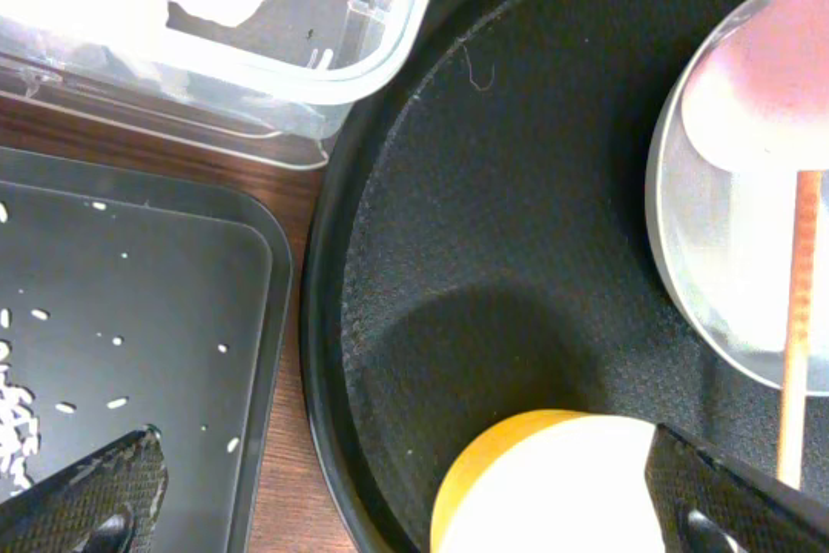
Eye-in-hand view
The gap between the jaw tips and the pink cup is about 17.1 cm.
